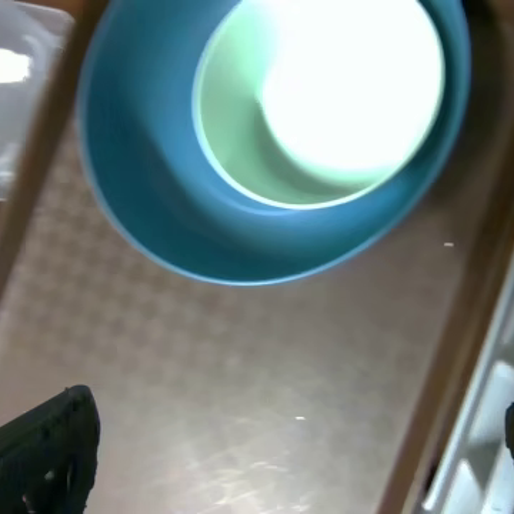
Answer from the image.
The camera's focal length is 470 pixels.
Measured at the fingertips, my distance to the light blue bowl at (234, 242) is 175 mm.
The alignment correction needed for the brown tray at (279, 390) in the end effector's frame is 10 mm left and 104 mm down.
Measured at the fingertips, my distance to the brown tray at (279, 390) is 167 mm.
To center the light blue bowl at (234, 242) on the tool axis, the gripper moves 35 mm left and 31 mm down.
